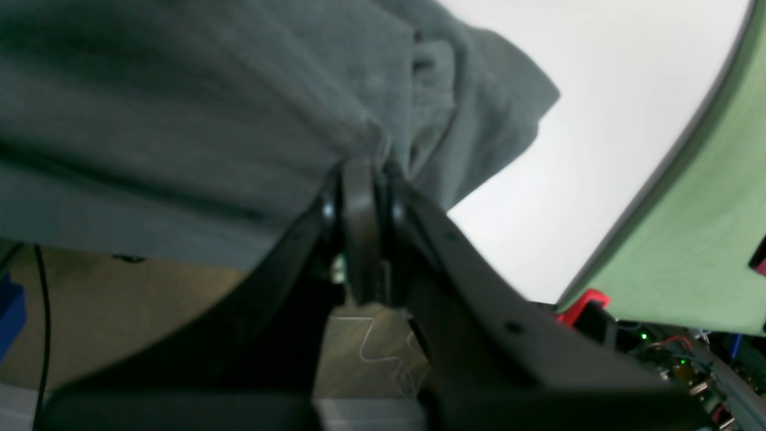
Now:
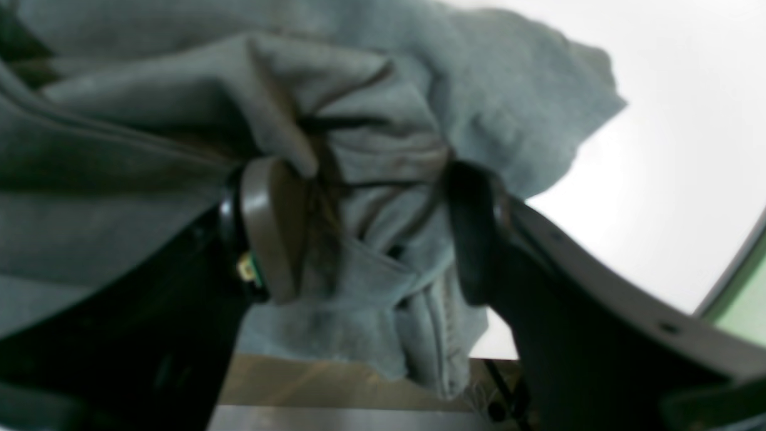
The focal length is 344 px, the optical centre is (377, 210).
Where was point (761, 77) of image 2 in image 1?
[628, 84]
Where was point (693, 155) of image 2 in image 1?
[586, 134]
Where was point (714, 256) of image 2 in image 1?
[598, 213]
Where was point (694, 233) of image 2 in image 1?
[585, 193]
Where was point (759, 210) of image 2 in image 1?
[626, 180]
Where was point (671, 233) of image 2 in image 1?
[571, 191]
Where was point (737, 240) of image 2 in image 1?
[612, 202]
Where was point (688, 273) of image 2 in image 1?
[581, 224]
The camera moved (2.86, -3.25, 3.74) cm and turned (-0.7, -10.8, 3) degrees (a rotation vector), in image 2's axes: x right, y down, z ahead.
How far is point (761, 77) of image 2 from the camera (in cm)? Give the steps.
In image 1: (628, 84)
Lens distortion: too large to triangulate
Estimated depth ≈ 12.5 cm
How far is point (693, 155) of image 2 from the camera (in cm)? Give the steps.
In image 1: (586, 134)
Lens distortion: small
Corrected for the turn = (586, 134) rotated by (0.7, 10.8, -3) degrees = (683, 103)
Shift in y = 103 - 155 = -52 px
Pixels from centre = 103 - 210 = -107 px
Depth = (focal length × move down - pixels from centre × move ahead) / shift = (344 × (-3.25) - (-107) × 3.74) / (-52) = (-1118 - (-400.18)) / (-52) = -717.82 / (-52) = 13.8 cm
